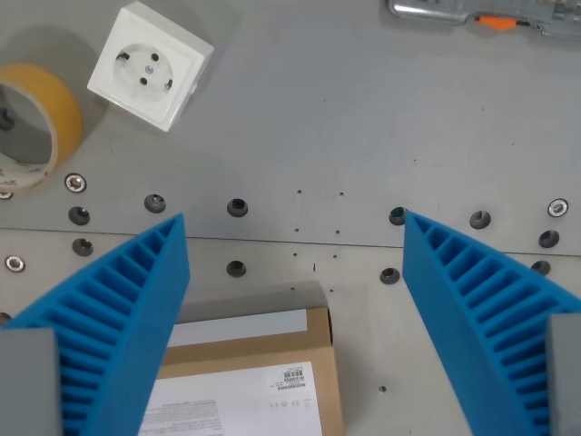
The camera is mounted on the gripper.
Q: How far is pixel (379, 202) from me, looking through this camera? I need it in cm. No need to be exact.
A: 47 cm
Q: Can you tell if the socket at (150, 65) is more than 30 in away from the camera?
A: no
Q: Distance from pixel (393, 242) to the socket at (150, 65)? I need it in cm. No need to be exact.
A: 25 cm
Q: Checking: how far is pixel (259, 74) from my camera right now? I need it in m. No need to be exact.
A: 0.42 m
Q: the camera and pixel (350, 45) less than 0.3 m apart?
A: no
